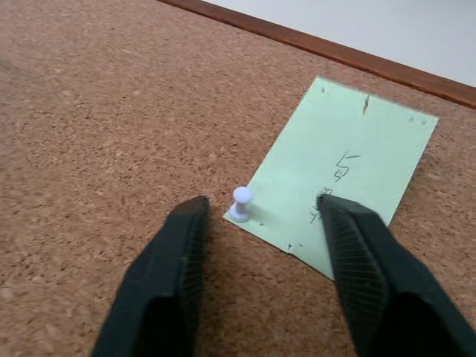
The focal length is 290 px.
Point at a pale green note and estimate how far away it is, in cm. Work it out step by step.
Pixel: (349, 144)
Edges: (278, 138), (397, 205)
Size in the image = √((397 - 278)² + (205 - 138)²) = 137 px
Real size ≈ 5.1 cm
Depth = focal length · real size / size in the image = 290 · 5.1 / 137 = 10.8 cm
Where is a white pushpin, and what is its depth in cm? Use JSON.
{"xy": [240, 215], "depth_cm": 10.4}
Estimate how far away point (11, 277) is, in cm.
9.0
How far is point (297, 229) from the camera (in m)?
0.103
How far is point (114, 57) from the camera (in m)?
0.173
